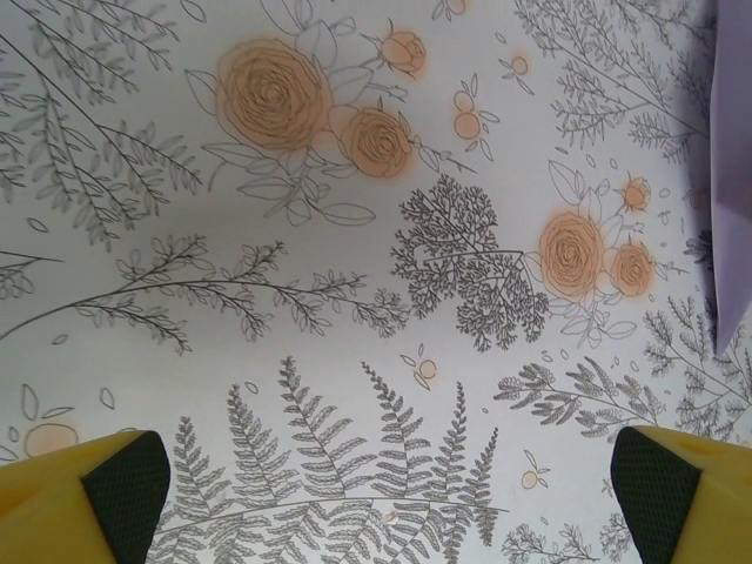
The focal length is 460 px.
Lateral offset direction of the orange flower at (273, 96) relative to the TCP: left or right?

left

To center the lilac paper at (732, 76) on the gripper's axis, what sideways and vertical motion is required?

20.1cm to the right, 6.4cm up

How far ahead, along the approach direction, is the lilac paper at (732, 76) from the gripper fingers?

21.9cm

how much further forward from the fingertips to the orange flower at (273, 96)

10.3cm

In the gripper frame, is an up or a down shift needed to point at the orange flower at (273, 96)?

up

